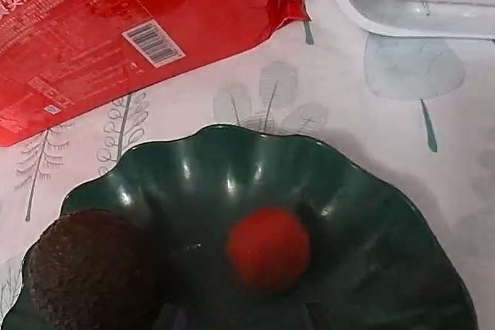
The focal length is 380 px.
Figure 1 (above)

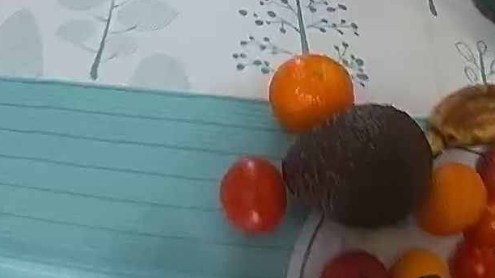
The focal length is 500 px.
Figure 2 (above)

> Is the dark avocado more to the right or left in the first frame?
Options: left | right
left
